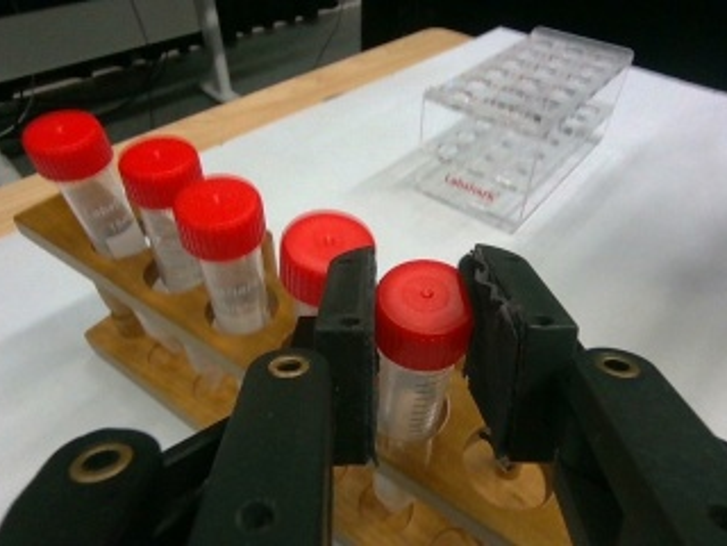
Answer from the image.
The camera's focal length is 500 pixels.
### What distance separates the red screw cap near (219, 205) from the camera (centimeters)?
11.7 cm

### What's the actual width across the red screw cap near (219, 205) (centimeters)?
2.0 cm

